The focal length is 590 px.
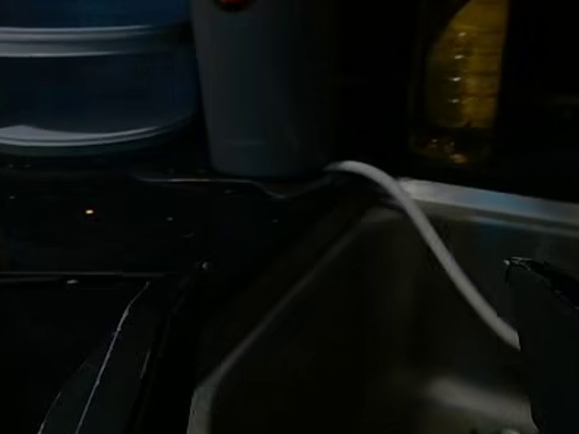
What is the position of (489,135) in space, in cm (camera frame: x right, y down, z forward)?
(18.3, -7.5, 53.2)

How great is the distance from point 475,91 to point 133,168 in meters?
0.314

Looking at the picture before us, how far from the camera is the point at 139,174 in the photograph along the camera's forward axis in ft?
1.666

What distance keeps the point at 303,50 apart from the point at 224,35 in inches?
2.40

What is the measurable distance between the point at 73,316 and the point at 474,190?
35.1 cm

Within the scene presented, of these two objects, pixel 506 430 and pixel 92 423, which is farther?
pixel 506 430

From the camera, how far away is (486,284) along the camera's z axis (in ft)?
1.687

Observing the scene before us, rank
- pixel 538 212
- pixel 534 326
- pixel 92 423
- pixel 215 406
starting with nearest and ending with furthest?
pixel 92 423 < pixel 534 326 < pixel 215 406 < pixel 538 212

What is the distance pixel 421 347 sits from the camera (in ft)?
1.781

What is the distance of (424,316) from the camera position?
0.530 meters

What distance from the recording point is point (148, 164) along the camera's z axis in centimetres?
53.2

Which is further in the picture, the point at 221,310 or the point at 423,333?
the point at 423,333

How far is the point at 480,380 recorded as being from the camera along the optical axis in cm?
54.5

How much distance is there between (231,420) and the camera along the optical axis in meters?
0.308

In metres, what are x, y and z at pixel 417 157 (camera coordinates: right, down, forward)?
(0.123, -0.058, 0.559)

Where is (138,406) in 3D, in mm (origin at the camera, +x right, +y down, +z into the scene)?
(-18, 22, 71)

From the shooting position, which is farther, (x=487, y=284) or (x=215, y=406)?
(x=487, y=284)

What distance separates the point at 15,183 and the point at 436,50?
385 mm

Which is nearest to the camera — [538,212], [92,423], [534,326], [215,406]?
[92,423]

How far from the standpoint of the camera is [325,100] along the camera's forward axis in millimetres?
477

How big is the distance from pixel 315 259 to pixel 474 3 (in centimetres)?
26.8

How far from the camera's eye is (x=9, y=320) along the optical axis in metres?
0.299

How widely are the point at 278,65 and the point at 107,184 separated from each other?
0.562 ft
